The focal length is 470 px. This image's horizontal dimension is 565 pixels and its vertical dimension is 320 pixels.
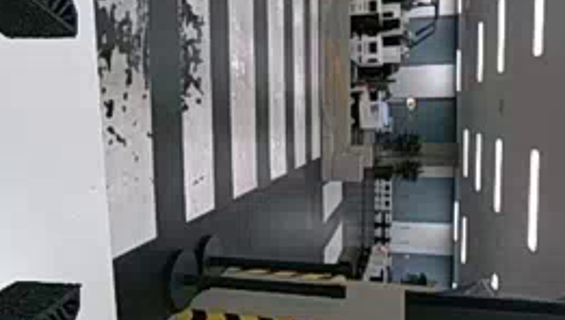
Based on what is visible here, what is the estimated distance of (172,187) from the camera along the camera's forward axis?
243.3 cm

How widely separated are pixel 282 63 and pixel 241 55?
119.1 cm

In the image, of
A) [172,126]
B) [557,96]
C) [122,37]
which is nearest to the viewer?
[122,37]

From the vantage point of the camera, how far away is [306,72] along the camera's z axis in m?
5.60

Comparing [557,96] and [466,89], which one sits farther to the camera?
[466,89]

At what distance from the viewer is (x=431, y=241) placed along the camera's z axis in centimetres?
1430.5

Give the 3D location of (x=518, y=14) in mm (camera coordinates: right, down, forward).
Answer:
(3310, -2065, 6813)

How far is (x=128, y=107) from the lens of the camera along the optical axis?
6.681 ft

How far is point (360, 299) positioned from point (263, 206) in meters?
1.47

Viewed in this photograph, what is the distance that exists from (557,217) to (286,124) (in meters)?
2.97

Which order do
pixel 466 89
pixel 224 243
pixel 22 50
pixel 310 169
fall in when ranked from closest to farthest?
pixel 22 50, pixel 224 243, pixel 310 169, pixel 466 89

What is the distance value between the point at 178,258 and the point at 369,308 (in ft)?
3.50

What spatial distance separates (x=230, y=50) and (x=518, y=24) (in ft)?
17.25

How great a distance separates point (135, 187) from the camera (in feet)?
6.87

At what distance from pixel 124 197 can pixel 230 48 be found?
1.57 m

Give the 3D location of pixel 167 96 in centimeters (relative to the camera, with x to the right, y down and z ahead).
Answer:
(-59.1, -32.7, 237.2)

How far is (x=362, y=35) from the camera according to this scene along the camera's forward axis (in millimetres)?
9019

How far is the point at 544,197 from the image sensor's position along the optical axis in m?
5.49

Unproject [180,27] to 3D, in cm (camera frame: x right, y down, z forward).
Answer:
(-55.4, -72.0, 250.5)

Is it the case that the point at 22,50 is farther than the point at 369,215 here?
No

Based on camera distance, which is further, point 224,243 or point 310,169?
point 310,169

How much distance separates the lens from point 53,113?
56.8 cm

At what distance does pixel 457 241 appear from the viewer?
1341.2 cm
